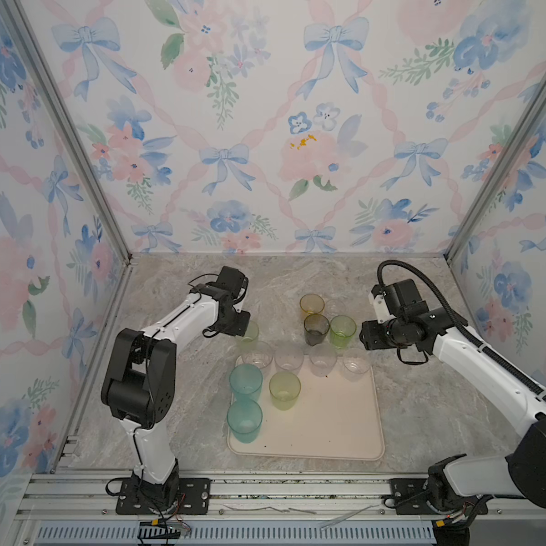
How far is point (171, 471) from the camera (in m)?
0.656
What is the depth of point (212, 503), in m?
0.755
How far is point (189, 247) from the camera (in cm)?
126.1
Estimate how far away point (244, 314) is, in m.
0.874
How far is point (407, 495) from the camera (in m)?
0.752
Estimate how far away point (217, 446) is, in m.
0.828
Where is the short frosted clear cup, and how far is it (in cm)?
(323, 359), 97.1 cm
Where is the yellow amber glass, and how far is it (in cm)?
(311, 303), 102.5 cm
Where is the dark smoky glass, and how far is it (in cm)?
(316, 326), 100.8 cm
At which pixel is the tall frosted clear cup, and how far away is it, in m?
(289, 356), 0.936 m
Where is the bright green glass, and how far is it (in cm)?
(340, 328), 104.4 cm
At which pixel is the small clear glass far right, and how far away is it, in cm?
(355, 362), 94.7 cm
